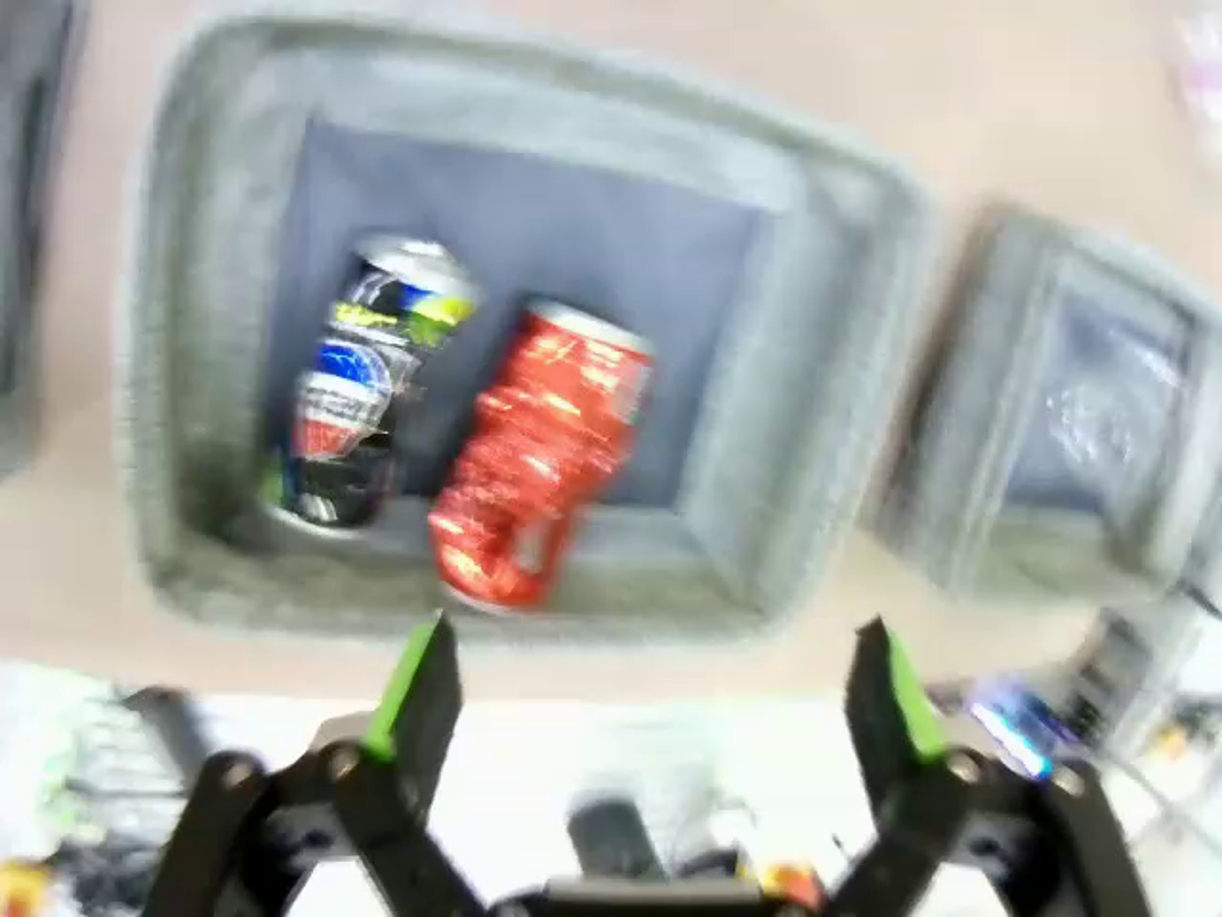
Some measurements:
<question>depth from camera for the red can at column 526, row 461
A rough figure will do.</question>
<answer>27 cm</answer>
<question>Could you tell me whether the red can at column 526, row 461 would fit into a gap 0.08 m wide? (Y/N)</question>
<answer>Y</answer>
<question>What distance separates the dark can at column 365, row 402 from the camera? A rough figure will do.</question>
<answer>25 cm</answer>
